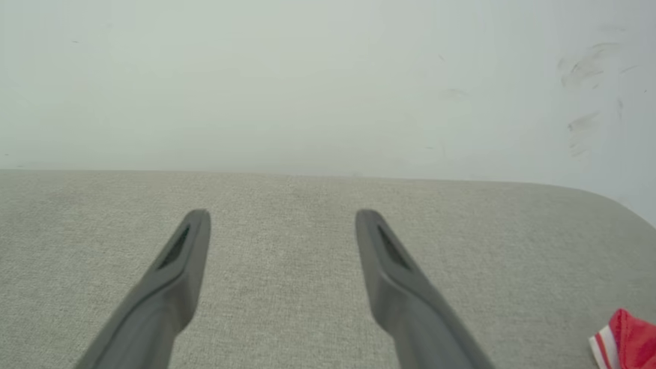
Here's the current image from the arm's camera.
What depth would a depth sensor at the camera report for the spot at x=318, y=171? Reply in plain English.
Looks like 0.716 m.
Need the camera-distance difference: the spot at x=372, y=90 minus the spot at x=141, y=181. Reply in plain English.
Around 0.160 m, I think.
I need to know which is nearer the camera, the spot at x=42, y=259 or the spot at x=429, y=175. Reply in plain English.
Should be the spot at x=42, y=259.
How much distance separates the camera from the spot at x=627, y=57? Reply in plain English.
About 0.600 m.
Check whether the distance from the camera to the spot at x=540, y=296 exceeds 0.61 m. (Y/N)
N
